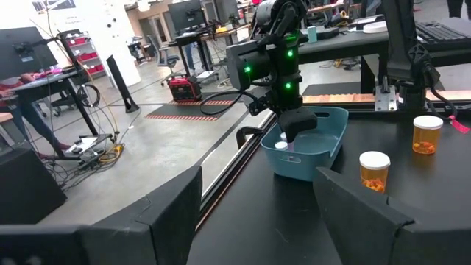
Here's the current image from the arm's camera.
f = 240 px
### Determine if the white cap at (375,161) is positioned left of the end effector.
no

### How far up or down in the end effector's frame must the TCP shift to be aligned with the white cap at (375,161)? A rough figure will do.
It's 12 centimetres down.

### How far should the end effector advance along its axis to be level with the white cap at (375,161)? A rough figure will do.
It's 26 centimetres.

